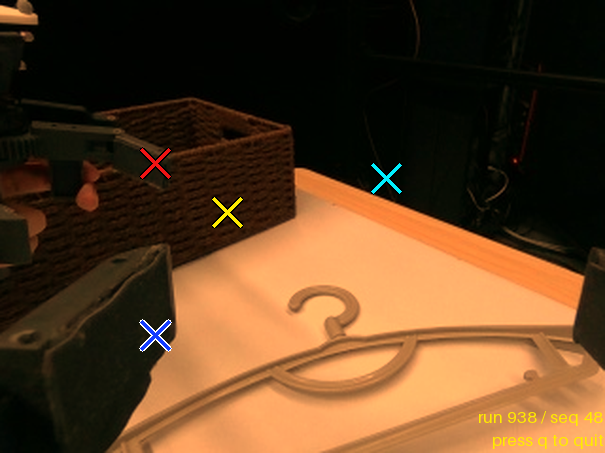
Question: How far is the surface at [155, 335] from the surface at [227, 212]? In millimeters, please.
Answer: 402mm

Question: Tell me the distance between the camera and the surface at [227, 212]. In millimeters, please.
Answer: 482mm

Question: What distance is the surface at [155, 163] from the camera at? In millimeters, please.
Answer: 256mm

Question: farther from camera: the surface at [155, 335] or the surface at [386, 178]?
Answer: the surface at [386, 178]

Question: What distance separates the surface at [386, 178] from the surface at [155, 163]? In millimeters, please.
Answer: 1467mm

